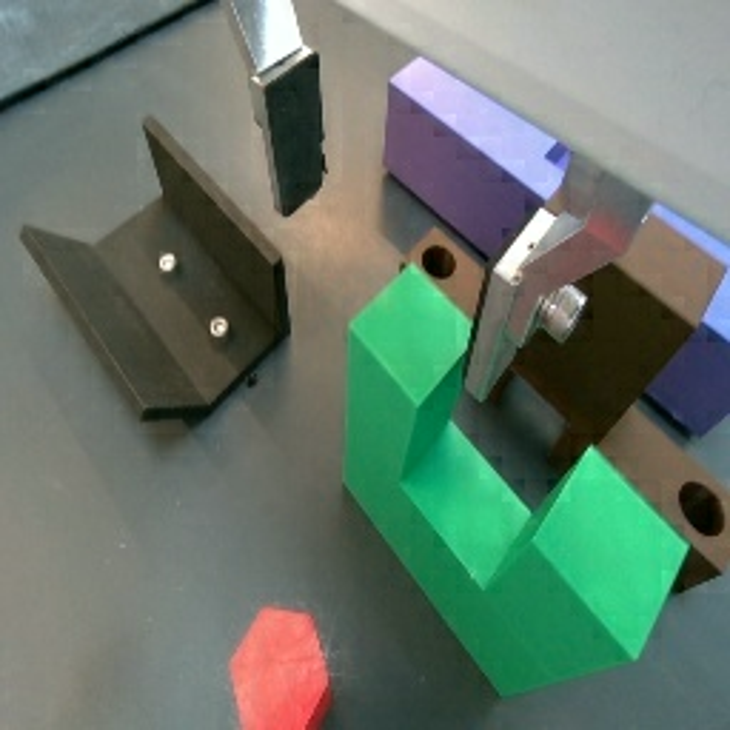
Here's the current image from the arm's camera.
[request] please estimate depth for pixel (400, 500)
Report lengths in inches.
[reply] roughly 6.9 inches
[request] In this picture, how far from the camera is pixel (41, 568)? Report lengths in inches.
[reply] roughly 7.9 inches
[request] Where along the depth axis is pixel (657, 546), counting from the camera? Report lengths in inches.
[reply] roughly 4.5 inches
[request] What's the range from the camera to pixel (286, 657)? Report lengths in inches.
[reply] roughly 4.0 inches
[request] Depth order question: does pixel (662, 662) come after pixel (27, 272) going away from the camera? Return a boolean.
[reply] false
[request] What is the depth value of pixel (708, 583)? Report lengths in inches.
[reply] roughly 8.2 inches
